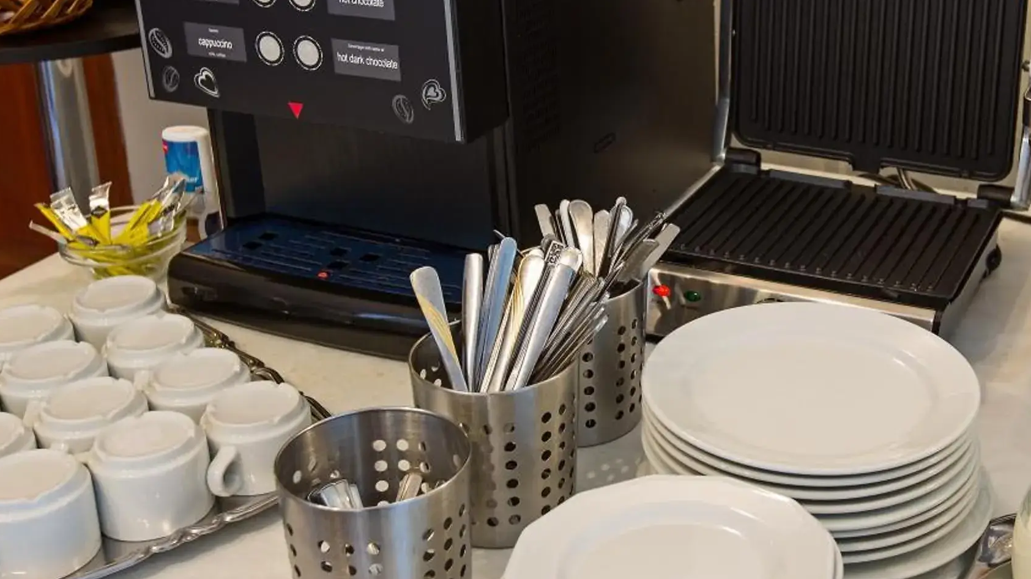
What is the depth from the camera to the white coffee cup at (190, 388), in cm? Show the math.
Edge pixels: (155, 409), (228, 349)
Actual size parallel to the image plane ~ 6.5 cm
Apparent size = sqrt((228 - 155)**2 + (409 - 349)**2) = 94 px
Focal length ~ 1410 px
Depth = focal length * actual size / apparent size = 1410 * 6.5 / 94 = 97.5 cm
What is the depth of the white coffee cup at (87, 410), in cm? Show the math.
Edge pixels: (38, 442), (131, 382)
Actual size parallel to the image plane ~ 7.3 cm
Apparent size = sqrt((131 - 38)**2 + (442 - 382)**2) = 111 px
Depth = focal length * actual size / apparent size = 1410 * 7.3 / 111 = 92.7 cm
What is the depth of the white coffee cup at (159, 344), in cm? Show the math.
Edge pixels: (106, 361), (192, 319)
Actual size parallel to the image plane ~ 7.0 cm
Apparent size = sqrt((192 - 106)**2 + (361 - 319)**2) = 96 px
Depth = focal length * actual size / apparent size = 1410 * 7.0 / 96 = 102.8 cm
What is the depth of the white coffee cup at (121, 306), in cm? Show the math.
Edge pixels: (77, 335), (158, 285)
Actual size parallel to the image plane ~ 7.3 cm
Apparent size = sqrt((158 - 77)**2 + (335 - 285)**2) = 95 px
Depth = focal length * actual size / apparent size = 1410 * 7.3 / 95 = 108.3 cm
